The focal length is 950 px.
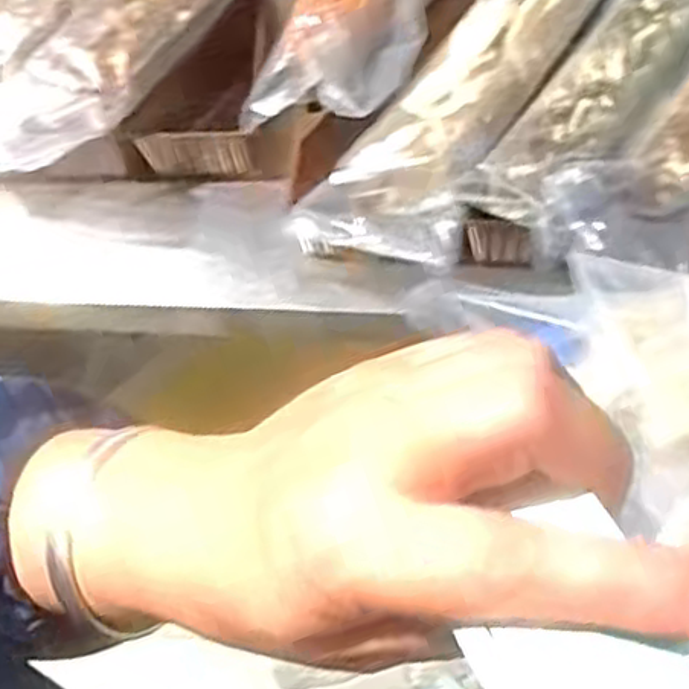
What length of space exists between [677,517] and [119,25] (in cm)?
68.2

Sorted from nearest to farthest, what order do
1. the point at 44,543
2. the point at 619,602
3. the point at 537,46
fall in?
the point at 619,602, the point at 44,543, the point at 537,46

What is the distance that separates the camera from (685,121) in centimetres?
75.9

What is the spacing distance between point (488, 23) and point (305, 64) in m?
0.160

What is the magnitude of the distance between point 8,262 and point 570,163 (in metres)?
0.514

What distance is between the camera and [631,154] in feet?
2.446

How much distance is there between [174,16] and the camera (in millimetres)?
887

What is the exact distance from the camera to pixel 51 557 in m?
0.279

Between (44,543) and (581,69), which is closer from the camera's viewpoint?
(44,543)

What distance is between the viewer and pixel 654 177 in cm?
74.8

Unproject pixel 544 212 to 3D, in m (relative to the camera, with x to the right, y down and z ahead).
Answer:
(0.162, -0.104, 0.764)

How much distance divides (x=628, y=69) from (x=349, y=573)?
27.85 inches

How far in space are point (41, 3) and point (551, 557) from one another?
34.31 inches

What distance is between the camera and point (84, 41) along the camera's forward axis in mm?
857

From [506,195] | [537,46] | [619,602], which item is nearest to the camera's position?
[619,602]

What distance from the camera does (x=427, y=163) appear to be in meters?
0.768

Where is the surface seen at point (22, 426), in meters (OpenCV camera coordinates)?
(-0.104, 0.028, 0.317)

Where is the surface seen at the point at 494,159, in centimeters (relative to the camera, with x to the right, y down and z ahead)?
(11.8, -14.1, 74.4)

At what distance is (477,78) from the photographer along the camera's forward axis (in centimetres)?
79.7

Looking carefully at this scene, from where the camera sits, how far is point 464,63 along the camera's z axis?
80.0cm

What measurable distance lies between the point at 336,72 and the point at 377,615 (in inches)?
28.67

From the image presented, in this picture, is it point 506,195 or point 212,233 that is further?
point 212,233
